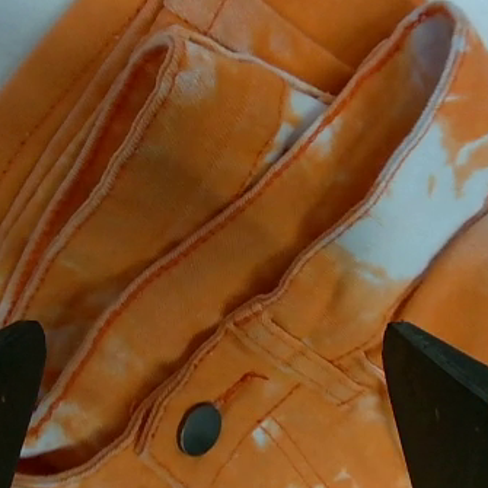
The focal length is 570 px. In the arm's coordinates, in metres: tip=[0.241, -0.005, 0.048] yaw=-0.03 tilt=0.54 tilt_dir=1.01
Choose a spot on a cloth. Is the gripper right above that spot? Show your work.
Cloth: at (251, 160)
Going straight down, the gripper lands at: (193, 297)
Offset right in the image ≈ 0.019 m
Offset up in the image ≈ 0.040 m
Image right, in the arm's axes = (cos(yaw), sin(yaw)) = (cos(-0.03), sin(-0.03)) = (1.000, -0.030)
Image up, in the arm's axes = (-sin(yaw), cos(yaw)) = (0.030, 1.000)
Move = offset right × image right + offset up × image up = 0.019 × (1.000, -0.030) + 0.040 × (0.030, 1.000) = (0.020, 0.039) m
New position = tip + move = (0.241, -0.005) + (0.020, 0.039) = (0.261, 0.034) m
Length of the move = √(0.020² + 0.039²) = 0.044 m
Lined up (within 0.02 m)? 0.044 ≥ 0.02, so no
